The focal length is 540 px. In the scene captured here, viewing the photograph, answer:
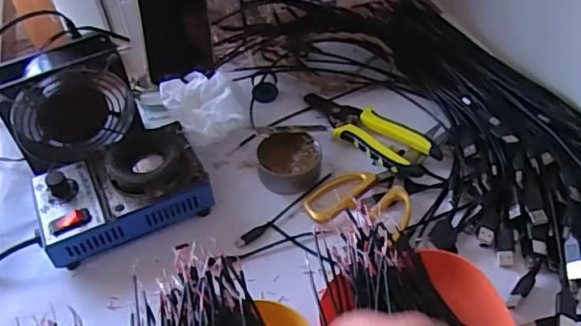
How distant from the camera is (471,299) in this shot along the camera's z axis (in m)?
0.42

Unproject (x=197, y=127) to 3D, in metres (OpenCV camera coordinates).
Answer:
(-0.095, -0.036, 0.559)

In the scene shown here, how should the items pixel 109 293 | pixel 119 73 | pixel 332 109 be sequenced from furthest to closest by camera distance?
pixel 332 109, pixel 119 73, pixel 109 293

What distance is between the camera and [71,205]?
1.596 feet

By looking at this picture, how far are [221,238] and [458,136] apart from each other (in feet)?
0.83

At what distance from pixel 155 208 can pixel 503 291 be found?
12.02 inches

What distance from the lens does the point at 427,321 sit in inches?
11.19

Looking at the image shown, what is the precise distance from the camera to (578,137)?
1.738 ft

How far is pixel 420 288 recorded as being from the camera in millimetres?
412

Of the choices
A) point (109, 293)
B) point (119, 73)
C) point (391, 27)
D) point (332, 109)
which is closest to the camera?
point (109, 293)

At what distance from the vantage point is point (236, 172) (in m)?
0.55

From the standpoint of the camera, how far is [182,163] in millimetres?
502

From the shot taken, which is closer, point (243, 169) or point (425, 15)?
point (243, 169)

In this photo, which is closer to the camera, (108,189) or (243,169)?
(108,189)

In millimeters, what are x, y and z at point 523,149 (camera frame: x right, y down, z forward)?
(217, -12, 507)

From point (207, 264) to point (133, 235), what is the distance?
10.4cm

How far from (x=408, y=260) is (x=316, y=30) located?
305 mm

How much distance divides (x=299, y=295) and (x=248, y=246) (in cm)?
6.6

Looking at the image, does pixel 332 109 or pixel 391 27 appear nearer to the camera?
pixel 332 109

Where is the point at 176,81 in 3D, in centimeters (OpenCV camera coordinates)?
(-12.3, -8.8, 58.9)

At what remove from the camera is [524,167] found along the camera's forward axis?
0.50 metres

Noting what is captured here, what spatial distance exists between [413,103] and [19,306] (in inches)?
16.78

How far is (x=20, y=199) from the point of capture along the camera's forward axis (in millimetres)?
545
